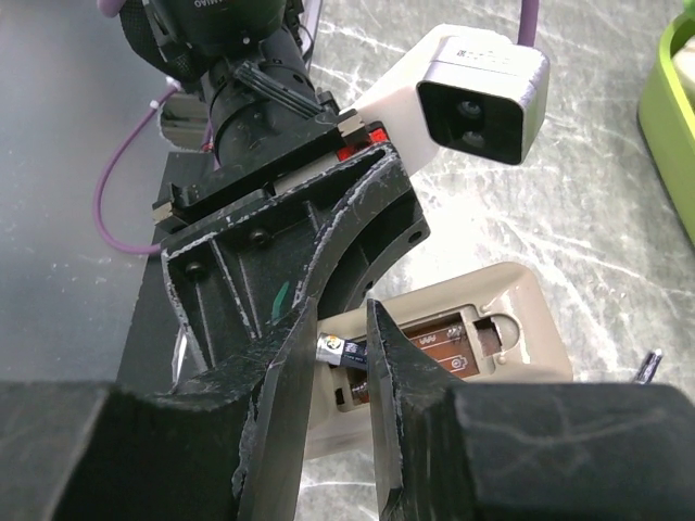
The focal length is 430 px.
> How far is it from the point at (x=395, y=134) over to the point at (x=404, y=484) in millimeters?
141
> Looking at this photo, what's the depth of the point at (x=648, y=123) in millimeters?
409
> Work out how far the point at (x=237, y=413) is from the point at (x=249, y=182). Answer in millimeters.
118
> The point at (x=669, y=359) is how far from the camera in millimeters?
365
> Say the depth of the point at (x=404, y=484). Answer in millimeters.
63
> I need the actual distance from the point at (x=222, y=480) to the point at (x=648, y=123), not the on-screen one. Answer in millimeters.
490
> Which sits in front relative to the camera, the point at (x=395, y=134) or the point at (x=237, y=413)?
point at (x=237, y=413)
